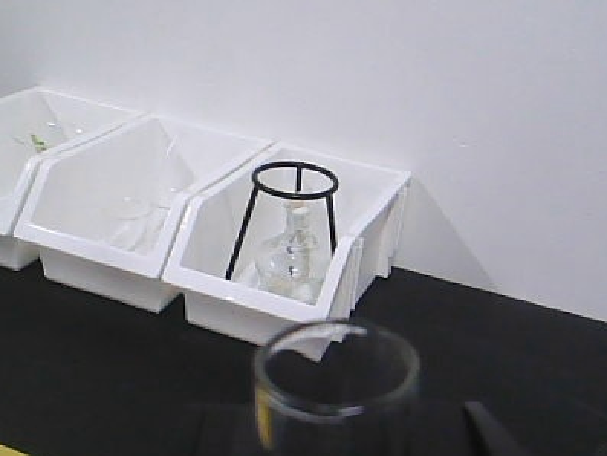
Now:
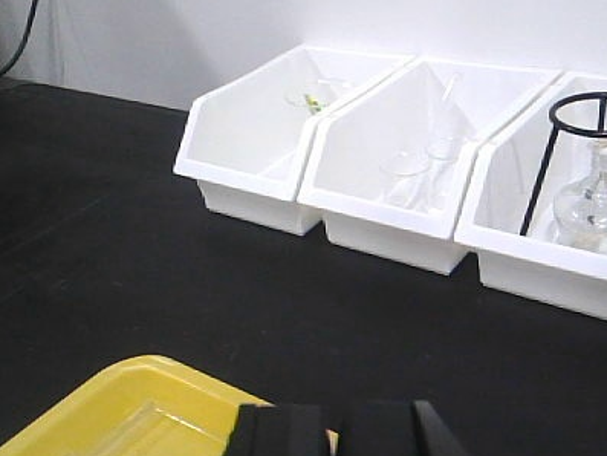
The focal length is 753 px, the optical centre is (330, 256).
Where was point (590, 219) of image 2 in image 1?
[290, 269]
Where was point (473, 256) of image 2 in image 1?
[181, 296]
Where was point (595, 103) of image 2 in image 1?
[293, 170]
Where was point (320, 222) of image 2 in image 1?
[37, 259]
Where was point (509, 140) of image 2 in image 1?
[220, 194]
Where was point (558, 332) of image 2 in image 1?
[248, 365]
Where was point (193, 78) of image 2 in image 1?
out of view
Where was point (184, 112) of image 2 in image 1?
out of view
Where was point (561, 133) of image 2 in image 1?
[261, 193]
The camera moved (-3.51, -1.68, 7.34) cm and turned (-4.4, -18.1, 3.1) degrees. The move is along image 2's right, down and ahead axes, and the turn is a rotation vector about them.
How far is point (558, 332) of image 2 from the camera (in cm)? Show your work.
Same point in image 1: (248, 365)
Lens distortion: small
Corrected for the turn = (248, 365) rotated by (4.4, 18.1, -3.1) degrees = (493, 305)
Disparity in x = 493 - 558 = -65 px
Pixels from centre = 493 - 330 = 163 px
Depth = (focal length · move right - pixels from centre · move ahead) / disparity = (753 · (-3.51) - 163 · 7.34) / (-65) = (-2643.03 - 1196.42) / (-65) = -3839.45 / (-65) = 59.1 cm
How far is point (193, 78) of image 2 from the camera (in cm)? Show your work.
Same point in image 1: out of view, so can't triangulate
Estimated depth ≈ 105.4 cm
